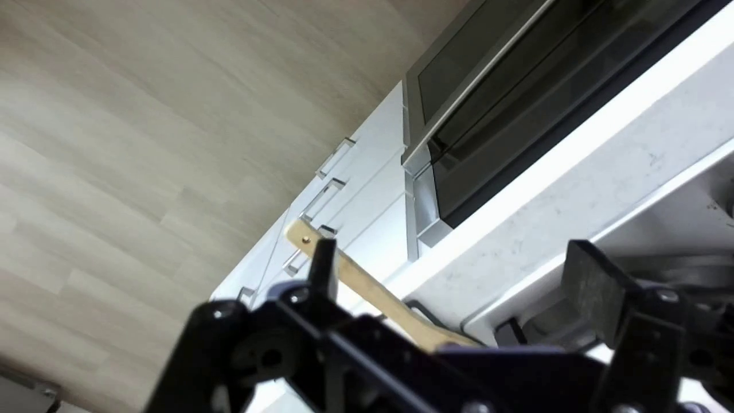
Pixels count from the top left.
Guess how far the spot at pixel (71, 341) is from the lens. 198.8 centimetres.
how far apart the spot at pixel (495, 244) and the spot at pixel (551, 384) 30.7 centimetres.
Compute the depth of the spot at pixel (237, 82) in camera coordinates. 129.0 centimetres.
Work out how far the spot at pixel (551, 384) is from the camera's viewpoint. 8.6 centimetres.
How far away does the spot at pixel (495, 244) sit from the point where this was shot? 38.3 centimetres.
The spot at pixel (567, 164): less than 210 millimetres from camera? No.
